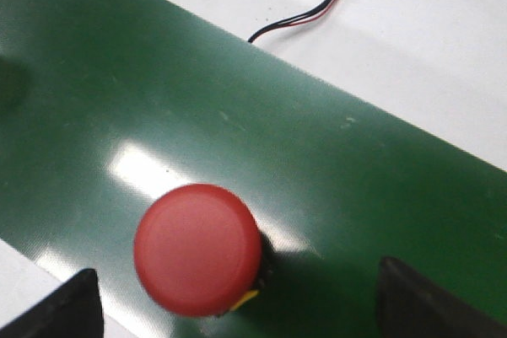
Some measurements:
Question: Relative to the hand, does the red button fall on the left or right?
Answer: Left

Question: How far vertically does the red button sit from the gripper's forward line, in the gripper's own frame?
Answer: 16 millimetres up

